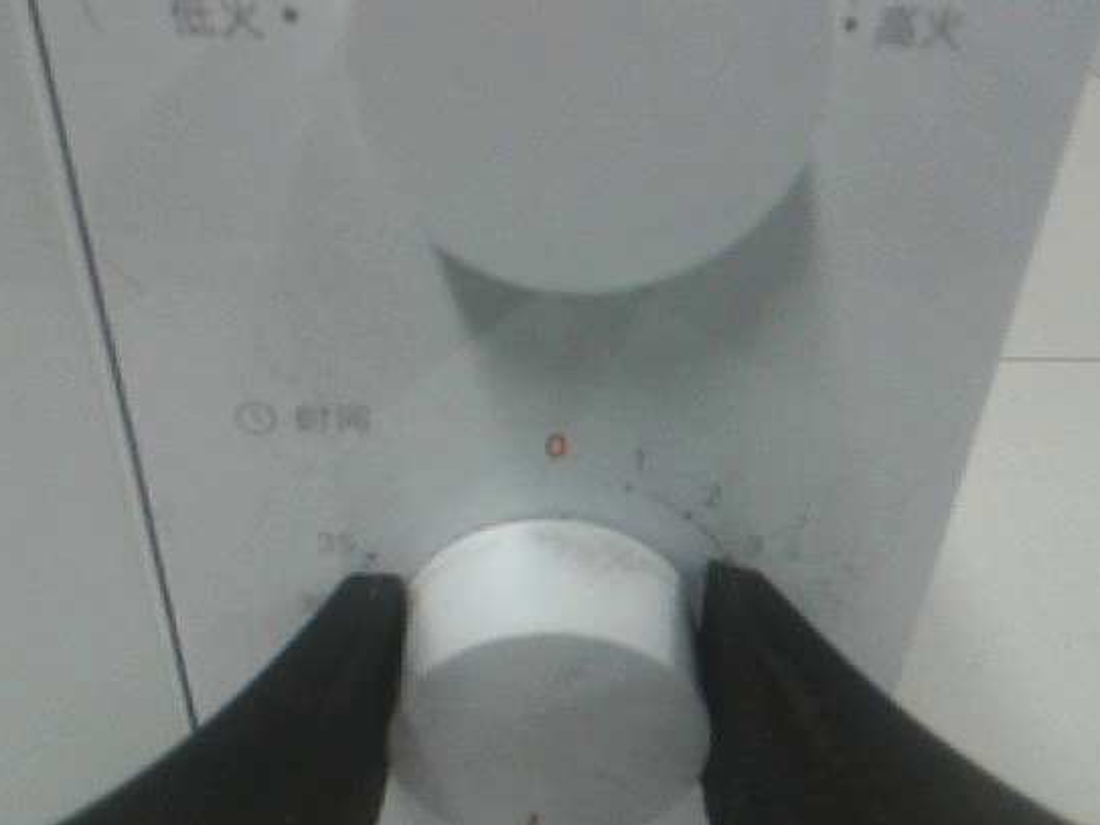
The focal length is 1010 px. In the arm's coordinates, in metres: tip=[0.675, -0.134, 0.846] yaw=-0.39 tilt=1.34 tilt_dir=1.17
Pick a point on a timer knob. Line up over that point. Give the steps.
Timer knob: at (552, 724)
Going straight down, the gripper lands at: (546, 645)
Offset right in the image ≈ 0.000 m
Offset up in the image ≈ -0.012 m
Image right, in the arm's axes = (cos(yaw), sin(yaw)) = (cos(-0.39), sin(-0.39)) = (0.925, -0.380)
Image up, in the arm's axes = (-sin(yaw), cos(yaw)) = (0.380, 0.925)
Move = offset right * image right + offset up * image up = 0.000 * (0.925, -0.380) + (-0.012) * (0.380, 0.925) = (-0.005, -0.011) m
New position = tip + move = (0.675, -0.134) + (-0.005, -0.011) = (0.670, -0.145) m
Distance to move = sqrt((-0.005)^2 + (-0.011)^2) = 0.012 m
Lined up to begin with (within 0.02 m)? 0.012 < 0.02, so yes
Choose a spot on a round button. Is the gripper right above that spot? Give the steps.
Round button: at (588, 108)
Going straight down, the gripper lands at: (546, 645)
Offset right in the image ≈ -0.001 m
Offset up in the image ≈ -0.009 m (measured in the arm's xy plane; from this camera angle, the point appears above the landing spot)
Image right, in the arm's axes = (cos(yaw), sin(yaw)) = (cos(-0.39), sin(-0.39)) = (0.925, -0.380)
Image up, in the arm's axes = (-sin(yaw), cos(yaw)) = (0.380, 0.925)
Move = offset right * image right + offset up * image up = -0.001 * (0.925, -0.380) + (-0.009) * (0.380, 0.925) = (-0.004, -0.008) m
New position = tip + move = (0.675, -0.134) + (-0.004, -0.008) = (0.671, -0.142) m
Distance to move = sqrt((-0.004)^2 + (-0.008)^2) = 0.009 m
Lined up (within 0.02 m)? 0.009 < 0.02, so yes
